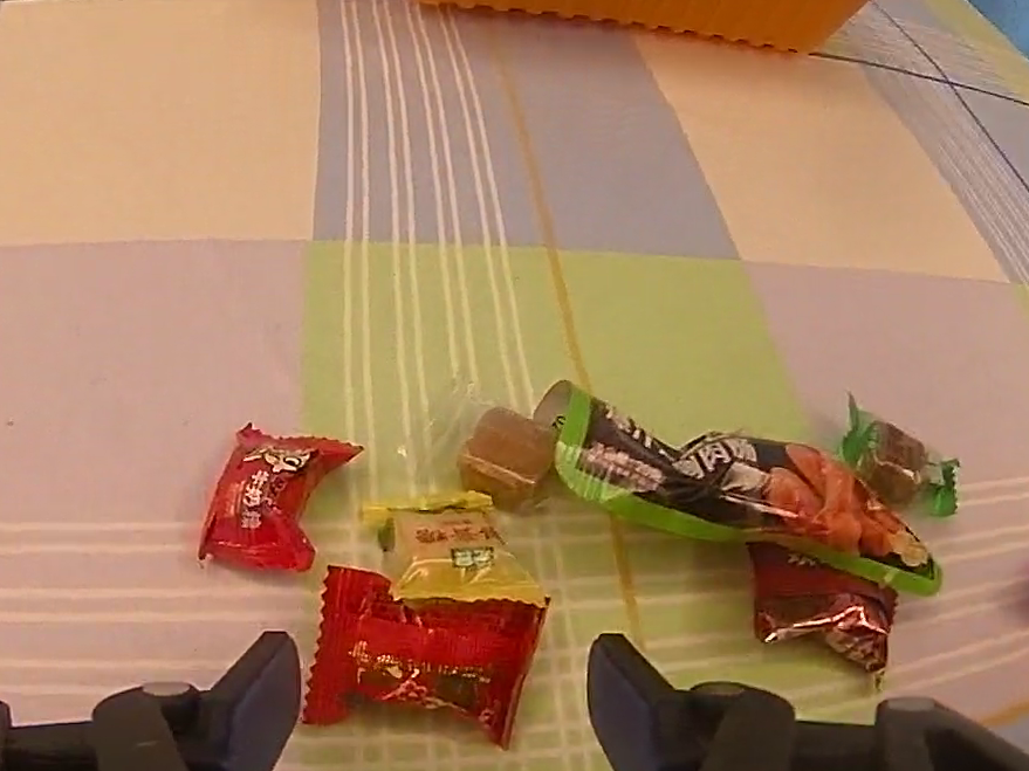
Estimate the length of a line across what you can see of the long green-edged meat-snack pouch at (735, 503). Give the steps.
Real size ≈ 2.5 cm
Opposite edges: (726, 541), (753, 438)
Size in pixels = √((753 - 726)² + (541 - 438)²) = 106 px
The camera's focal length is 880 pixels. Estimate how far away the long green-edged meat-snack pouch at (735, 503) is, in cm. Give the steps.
Distance from the camera = focal length · real size / size in pixels = 880 · 2.5 / 106 = 20.8 cm
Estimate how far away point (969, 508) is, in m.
0.24
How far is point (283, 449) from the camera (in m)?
0.20
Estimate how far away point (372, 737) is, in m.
0.18
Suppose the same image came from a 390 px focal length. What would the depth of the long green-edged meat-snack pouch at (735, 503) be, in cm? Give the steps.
Distance from the camera = focal length · real size / size in pixels = 390 · 2.5 / 106 = 9.2 cm
